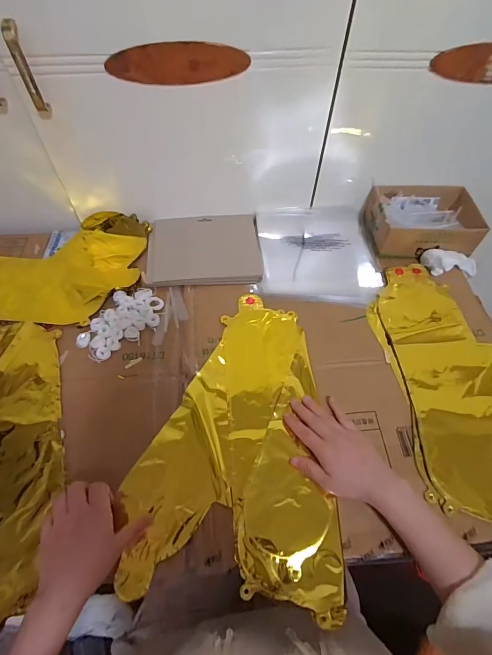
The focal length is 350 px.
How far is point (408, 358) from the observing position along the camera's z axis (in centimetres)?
54.7

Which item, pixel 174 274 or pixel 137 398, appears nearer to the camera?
pixel 137 398

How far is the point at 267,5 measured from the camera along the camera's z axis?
568 millimetres

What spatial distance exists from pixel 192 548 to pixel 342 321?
394 mm

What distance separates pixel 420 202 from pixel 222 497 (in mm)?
656

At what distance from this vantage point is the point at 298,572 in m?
0.406

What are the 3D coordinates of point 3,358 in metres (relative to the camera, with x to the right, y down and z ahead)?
(-0.361, 0.046, 0.523)

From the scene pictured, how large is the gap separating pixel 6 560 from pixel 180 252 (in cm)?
50.1

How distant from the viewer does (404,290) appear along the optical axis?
61.5 centimetres

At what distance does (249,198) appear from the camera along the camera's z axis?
2.299 ft

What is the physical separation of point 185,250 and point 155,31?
1.123 ft

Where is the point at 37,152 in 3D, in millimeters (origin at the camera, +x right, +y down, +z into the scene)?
(-350, -294, 589)

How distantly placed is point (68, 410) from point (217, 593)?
1.075ft

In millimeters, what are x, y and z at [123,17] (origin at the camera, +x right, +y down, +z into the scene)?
(-187, -473, 536)

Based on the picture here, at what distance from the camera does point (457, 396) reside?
522 millimetres

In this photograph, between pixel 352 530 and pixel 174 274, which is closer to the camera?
pixel 352 530

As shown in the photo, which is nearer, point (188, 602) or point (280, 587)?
point (280, 587)

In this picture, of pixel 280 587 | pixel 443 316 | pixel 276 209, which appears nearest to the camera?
pixel 280 587

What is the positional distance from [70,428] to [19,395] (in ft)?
0.307

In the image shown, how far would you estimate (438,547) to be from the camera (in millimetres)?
378

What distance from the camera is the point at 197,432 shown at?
1.576 feet

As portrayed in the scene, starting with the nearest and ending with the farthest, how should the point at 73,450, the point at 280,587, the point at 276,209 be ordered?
the point at 280,587 → the point at 73,450 → the point at 276,209

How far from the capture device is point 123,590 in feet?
1.260
